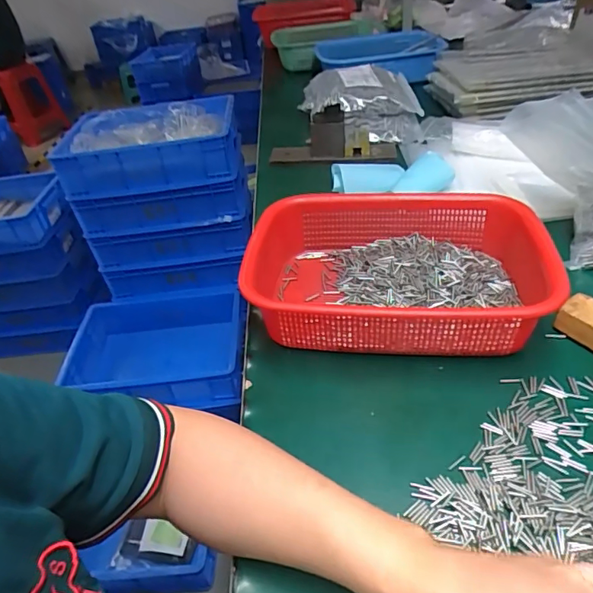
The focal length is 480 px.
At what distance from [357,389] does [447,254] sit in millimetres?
203

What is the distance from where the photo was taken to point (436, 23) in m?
1.49

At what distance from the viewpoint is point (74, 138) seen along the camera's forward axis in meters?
1.13

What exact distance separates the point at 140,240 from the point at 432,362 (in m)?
0.92

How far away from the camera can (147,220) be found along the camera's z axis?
1.14 m

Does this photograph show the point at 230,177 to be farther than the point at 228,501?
Yes

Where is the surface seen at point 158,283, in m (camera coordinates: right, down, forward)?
(-0.364, -0.035, 1.259)

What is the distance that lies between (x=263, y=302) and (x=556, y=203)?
0.45 m

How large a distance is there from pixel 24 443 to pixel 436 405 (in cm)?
30.2

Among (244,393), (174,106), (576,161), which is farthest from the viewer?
(174,106)

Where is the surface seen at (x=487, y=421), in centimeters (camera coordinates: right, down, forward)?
(15.6, 10.2, 38.8)

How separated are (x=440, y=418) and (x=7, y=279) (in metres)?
1.37

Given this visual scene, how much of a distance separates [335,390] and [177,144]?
777 millimetres

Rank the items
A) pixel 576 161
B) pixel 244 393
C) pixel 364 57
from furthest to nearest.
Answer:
1. pixel 364 57
2. pixel 576 161
3. pixel 244 393

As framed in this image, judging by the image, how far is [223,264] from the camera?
4.054 feet

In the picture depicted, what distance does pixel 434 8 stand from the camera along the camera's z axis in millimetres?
1522

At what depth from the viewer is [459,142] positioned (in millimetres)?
758

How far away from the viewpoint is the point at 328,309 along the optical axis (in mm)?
405

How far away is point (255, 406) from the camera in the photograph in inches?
16.72

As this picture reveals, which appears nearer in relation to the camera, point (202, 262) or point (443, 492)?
point (443, 492)

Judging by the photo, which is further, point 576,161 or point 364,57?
point 364,57

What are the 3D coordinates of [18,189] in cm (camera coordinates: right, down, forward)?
(-89.2, -34.4, 152.9)

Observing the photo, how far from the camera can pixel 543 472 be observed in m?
0.35
